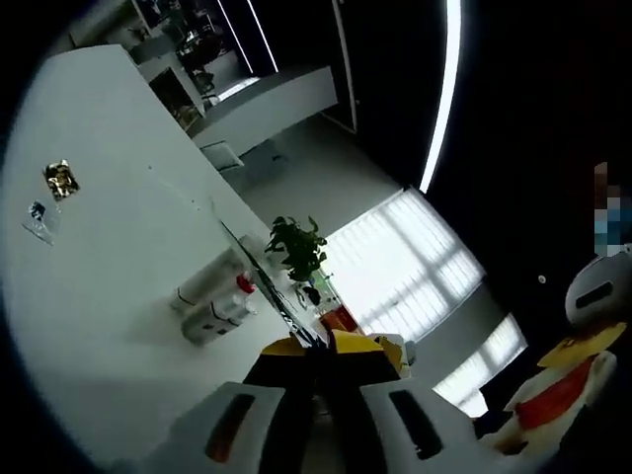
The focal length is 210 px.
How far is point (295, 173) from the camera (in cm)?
323.8
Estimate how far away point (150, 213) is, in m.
0.33
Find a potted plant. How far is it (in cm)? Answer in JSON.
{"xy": [296, 247], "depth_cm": 106.1}
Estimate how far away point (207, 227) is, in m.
0.60
